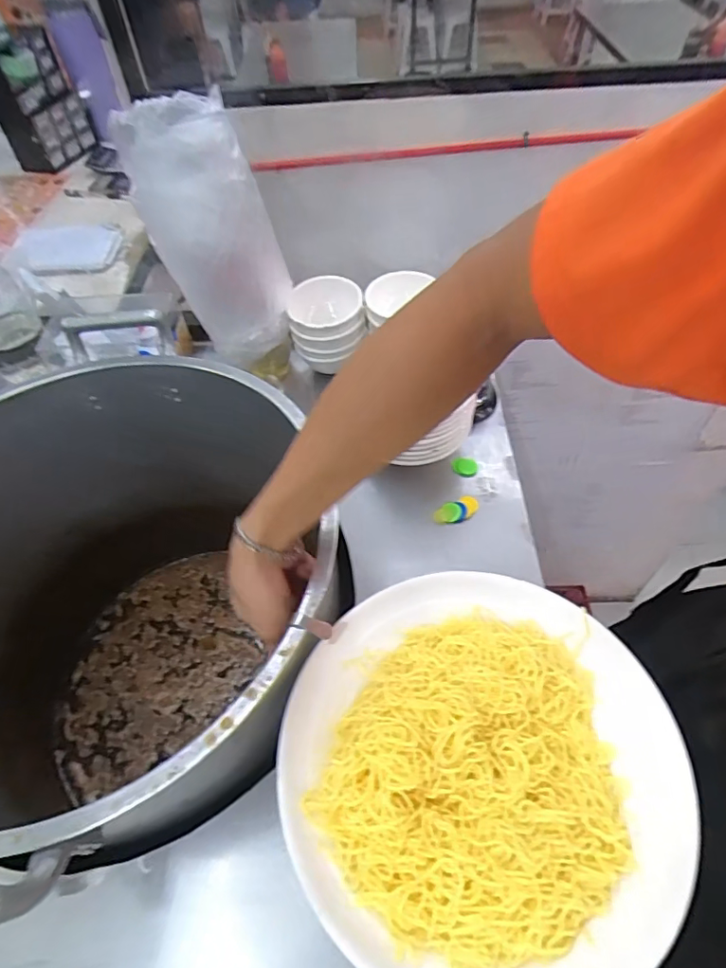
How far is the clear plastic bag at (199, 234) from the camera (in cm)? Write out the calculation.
Edges: (153, 97), (271, 375)
Real size ≈ 34.2 cm
Apparent size = √((271 − 153)² + (375 − 97)²) = 302 px
Focal length ≈ 530 px
Depth = focal length × real size ÷ apparent size = 530 × 34.2 ÷ 302 = 60.0 cm
